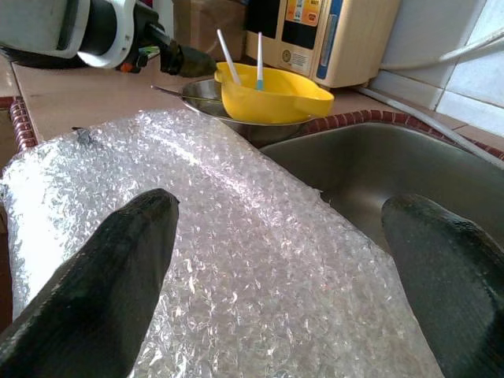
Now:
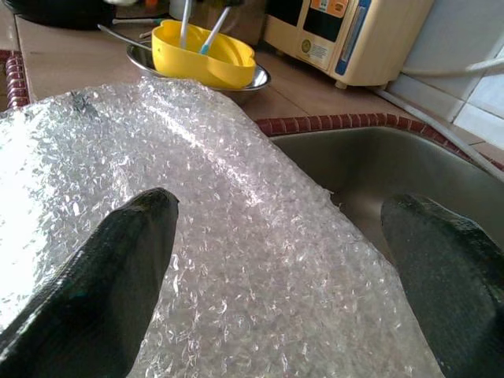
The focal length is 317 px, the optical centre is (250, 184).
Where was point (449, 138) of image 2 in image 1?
[432, 125]
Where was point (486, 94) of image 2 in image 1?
[462, 80]
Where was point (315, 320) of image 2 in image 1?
[314, 301]
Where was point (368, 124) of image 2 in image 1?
[354, 122]
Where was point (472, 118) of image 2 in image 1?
[452, 104]
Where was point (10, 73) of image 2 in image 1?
[15, 118]
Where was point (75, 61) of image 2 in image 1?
[73, 99]
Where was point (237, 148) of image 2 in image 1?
[232, 162]
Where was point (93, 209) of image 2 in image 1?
hidden
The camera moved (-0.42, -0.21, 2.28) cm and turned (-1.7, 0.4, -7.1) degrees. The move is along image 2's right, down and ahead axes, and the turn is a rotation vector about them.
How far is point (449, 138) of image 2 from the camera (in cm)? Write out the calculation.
Same point in image 1: (432, 125)
Lens distortion: small
With the camera's turn undone = (432, 125) rotated by (1.7, -0.4, 7.1) degrees = (436, 138)
Parallax in x = 436 - 449 = -13 px
Pixels from centre = 436 - 250 = 186 px
Depth = (focal length * move right - pixels from centre * move ahead) / parallax = (317 * (-0.42) - 186 * 2.28) / (-13) = (-133.14 - 424.08) / (-13) = -557.22 / (-13) = 42.9 cm
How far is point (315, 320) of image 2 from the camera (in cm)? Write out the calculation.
Same point in image 1: (314, 301)
Lens distortion: small
With the camera's turn undone = (314, 301) rotated by (1.7, -0.4, 7.1) degrees = (297, 297)
Parallax in y = 297 - 320 = -23 px
Pixels from centre = 297 - 184 = 113 px
Depth = (focal length * move down - pixels from centre * move ahead) / parallax = (317 * (-0.21) - 113 * 2.28) / (-23) = (-66.57 - 257.64) / (-23) = -324.21 / (-23) = 14.1 cm
